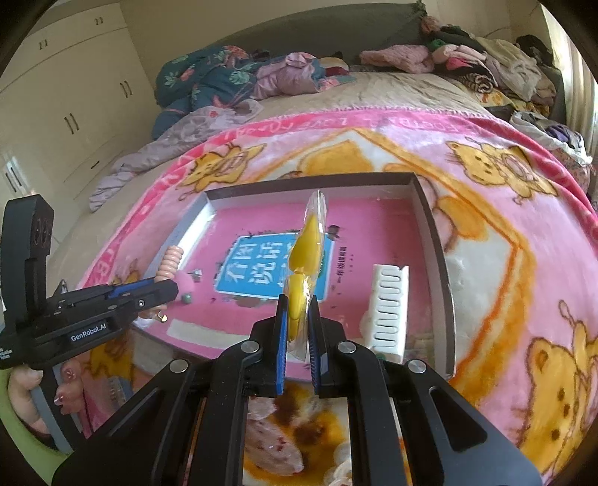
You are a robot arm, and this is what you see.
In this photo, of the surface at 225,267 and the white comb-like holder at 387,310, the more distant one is the surface at 225,267.
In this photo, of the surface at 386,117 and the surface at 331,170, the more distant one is the surface at 386,117.
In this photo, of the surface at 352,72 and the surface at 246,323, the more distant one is the surface at 352,72.
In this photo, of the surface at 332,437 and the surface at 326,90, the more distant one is the surface at 326,90.
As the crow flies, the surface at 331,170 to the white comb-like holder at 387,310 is 25.7 cm.
